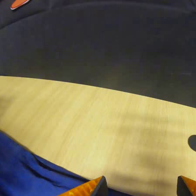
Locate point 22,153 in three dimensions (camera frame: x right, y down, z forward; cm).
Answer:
(-19.2, 13.1, 27.8)

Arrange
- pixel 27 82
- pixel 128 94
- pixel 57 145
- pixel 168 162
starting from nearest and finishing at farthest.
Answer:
pixel 168 162, pixel 57 145, pixel 128 94, pixel 27 82

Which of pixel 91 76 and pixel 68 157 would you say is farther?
pixel 91 76

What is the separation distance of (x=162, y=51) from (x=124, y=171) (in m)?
0.284

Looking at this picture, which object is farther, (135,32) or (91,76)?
(91,76)

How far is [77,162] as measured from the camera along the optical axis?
0.249 m

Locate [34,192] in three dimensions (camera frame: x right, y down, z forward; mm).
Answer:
(-149, 194, 200)

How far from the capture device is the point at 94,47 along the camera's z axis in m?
0.321

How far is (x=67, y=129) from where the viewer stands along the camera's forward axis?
321 mm

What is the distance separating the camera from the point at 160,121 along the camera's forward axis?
0.316 metres

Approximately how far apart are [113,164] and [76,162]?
0.074 meters

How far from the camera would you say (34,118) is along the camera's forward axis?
365 millimetres

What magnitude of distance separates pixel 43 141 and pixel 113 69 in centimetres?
26.1

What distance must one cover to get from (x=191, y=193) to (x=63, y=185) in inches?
8.93

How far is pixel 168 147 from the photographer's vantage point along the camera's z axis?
0.252 metres

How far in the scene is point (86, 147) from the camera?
10.87 inches

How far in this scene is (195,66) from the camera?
0.245m

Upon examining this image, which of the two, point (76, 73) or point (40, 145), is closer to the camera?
point (40, 145)

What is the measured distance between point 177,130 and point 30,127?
0.377 m

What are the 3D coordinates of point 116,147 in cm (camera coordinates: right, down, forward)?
(3.6, 11.5, 26.9)

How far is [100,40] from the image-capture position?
0.983 feet

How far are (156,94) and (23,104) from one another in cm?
41.9

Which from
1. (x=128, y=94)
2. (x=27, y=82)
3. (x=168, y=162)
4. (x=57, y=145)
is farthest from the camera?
(x=27, y=82)
